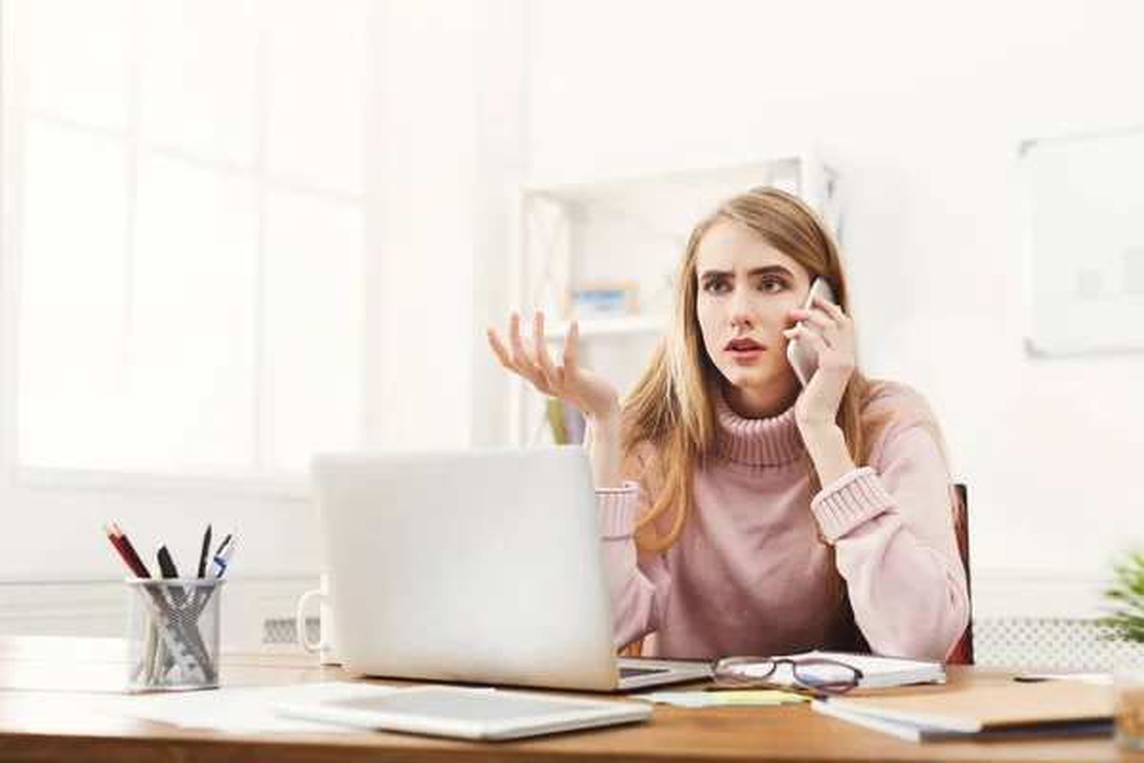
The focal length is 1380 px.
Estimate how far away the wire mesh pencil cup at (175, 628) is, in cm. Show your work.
Edges: (175, 579), (175, 691)
Real size parallel to the image plane ≈ 9.7 cm
Size in the image = 691 - 579 = 112 px
Distance from the camera = focal length * real size / size in the image = 1380 * 9.7 / 112 = 119.5 cm
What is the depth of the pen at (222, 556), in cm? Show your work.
Edges: (231, 533), (214, 577)
Real size parallel to the image plane ≈ 4.4 cm
Size in the image = sqrt((231 - 214)^2 + (577 - 533)^2) = 47 px
Distance from the camera = focal length * real size / size in the image = 1380 * 4.4 / 47 = 129.2 cm
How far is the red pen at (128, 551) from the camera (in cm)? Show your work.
Edges: (109, 525), (145, 579)
Real size parallel to the image plane ≈ 5.9 cm
Size in the image = sqrt((145 - 109)^2 + (579 - 525)^2) = 65 px
Distance from the camera = focal length * real size / size in the image = 1380 * 5.9 / 65 = 125.3 cm
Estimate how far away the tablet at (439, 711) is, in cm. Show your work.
Edges: (286, 703), (627, 723)
Real size parallel to the image plane ≈ 22.4 cm
Size in the image = sqrt((627 - 286)^2 + (723 - 703)^2) = 342 px
Distance from the camera = focal length * real size / size in the image = 1380 * 22.4 / 342 = 90.4 cm
